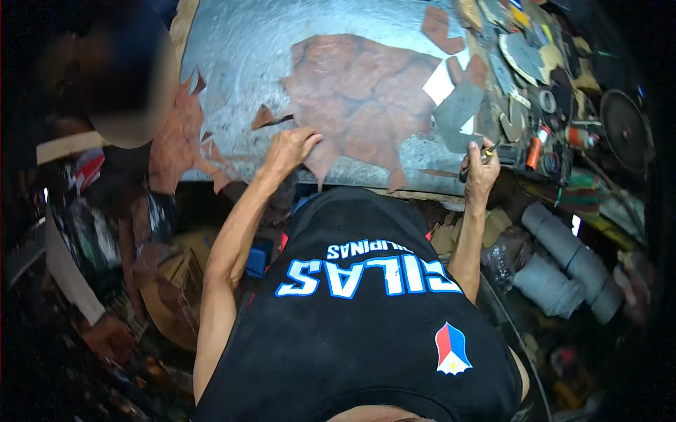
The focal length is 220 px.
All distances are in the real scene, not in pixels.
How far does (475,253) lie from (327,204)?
0.316 m

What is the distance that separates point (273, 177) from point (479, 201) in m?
0.384

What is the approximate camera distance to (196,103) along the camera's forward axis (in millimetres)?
400

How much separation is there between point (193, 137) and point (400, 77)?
0.505 metres

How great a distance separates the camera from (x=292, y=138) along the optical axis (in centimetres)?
37.0

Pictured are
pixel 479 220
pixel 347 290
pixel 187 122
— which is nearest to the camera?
pixel 347 290

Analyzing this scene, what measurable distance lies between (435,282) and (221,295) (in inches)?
11.75

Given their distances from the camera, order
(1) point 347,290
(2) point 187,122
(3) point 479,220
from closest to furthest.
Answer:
(1) point 347,290, (3) point 479,220, (2) point 187,122

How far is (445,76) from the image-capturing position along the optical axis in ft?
1.283

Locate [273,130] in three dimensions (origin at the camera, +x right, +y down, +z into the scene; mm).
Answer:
(-127, -177, 436)

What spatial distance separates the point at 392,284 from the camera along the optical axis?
0.236m

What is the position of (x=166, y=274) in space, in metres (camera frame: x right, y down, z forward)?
(-0.797, 0.303, 0.790)

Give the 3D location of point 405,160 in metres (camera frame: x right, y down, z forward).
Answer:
(0.164, -0.115, 0.456)

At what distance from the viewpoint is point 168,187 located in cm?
45.4

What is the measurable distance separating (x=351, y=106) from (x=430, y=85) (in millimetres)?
202

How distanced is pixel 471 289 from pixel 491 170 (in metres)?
0.240

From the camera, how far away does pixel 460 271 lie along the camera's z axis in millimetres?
373

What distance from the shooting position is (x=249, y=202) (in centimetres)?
36.3

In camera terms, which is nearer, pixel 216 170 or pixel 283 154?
pixel 283 154

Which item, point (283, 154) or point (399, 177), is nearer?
point (283, 154)

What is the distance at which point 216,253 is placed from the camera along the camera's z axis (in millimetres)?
343

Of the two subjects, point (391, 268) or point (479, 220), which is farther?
point (479, 220)

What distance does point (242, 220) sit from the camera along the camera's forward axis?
0.359 metres
